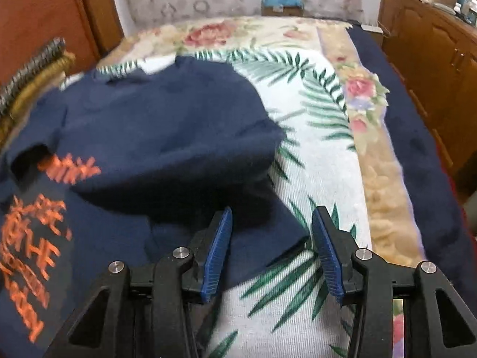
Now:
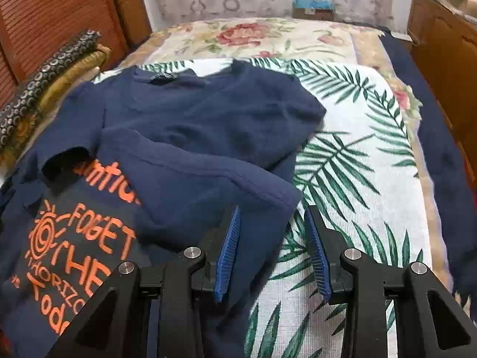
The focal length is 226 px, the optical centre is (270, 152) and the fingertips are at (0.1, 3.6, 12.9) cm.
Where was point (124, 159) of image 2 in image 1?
[80, 153]
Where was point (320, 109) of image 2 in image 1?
[247, 91]
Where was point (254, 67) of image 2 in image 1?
[196, 60]
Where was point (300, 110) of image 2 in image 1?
[231, 95]
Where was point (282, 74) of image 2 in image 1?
[220, 64]
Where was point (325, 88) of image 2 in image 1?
[261, 72]
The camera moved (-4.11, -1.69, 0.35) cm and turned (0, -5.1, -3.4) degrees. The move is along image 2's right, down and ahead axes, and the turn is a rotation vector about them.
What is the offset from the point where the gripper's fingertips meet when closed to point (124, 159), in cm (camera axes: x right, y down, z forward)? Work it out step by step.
Same point in image 1: (80, 153)
Lens distortion: too large to triangulate
Estimated depth ≈ 17.2 cm
Right of the camera ≈ -13.1 cm
Down from the camera ≈ 0.6 cm
Offset = (right, down, depth) - fingertips = (-13.1, 0.6, 17.2) - (0.1, 3.6, 12.9) = (-13.2, -3.0, 4.3) cm
Would the fingertips close on that exact spot? no
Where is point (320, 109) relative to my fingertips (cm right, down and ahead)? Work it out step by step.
Same point in image 1: (247, 91)
Lens distortion: small
With the camera's turn undone = (247, 91) rotated by (0, 5.1, 3.4) degrees = (271, 91)
Shift in x = 271 - 320 = -49 px
Pixels from centre = 271 - 270 = 1 px
Depth = (focal length · move right - pixels from centre · move ahead) / shift = (226 · (-4.11) - 1 · 0.35) / (-49) = (-928.86 - 0.35) / (-49) = -929.21 / (-49) = 19.0 cm
Right of the camera = (x - centre x) · depth / focal length = (320 - 270) · 19.0 / 226 = 4.2 cm
Down from the camera = (y - centre y) · depth / focal length = (109 - 152) · 19.0 / 226 = -3.6 cm
Offset = (right, down, depth) - fingertips = (4.2, -3.6, 19.0) - (0.1, 3.6, 12.9) = (4.1, -7.2, 6.1) cm
Would the fingertips close on that exact spot? no
